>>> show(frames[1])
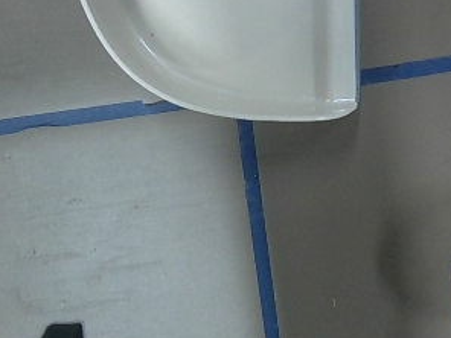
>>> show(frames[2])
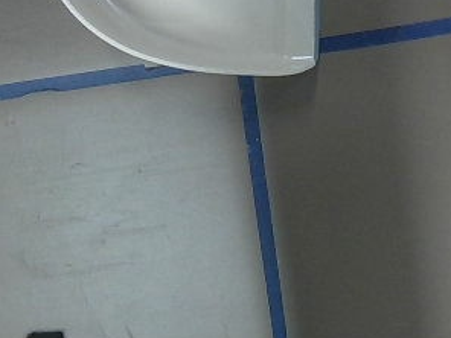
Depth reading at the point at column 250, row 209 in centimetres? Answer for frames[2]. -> 47.3 cm
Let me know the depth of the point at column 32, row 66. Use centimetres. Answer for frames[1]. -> 45.9 cm
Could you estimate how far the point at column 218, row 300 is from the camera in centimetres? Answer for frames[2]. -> 48.1 cm
